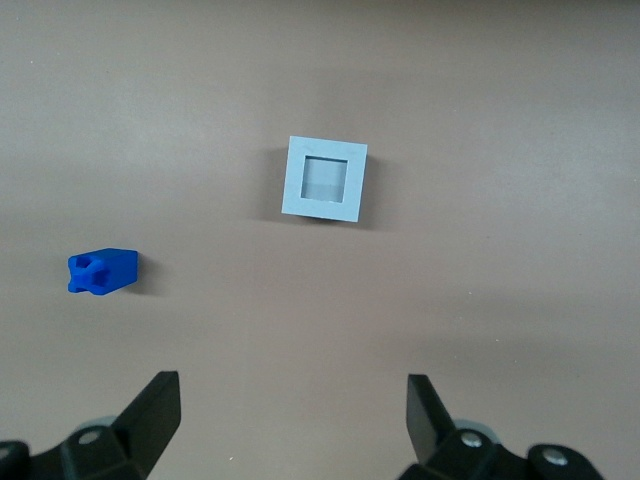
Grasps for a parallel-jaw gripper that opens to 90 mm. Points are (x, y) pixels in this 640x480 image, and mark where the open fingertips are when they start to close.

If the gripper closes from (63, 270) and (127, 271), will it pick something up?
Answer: Yes

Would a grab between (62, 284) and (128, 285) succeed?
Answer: Yes

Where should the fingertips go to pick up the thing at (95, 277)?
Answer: [[87, 244], [90, 297]]

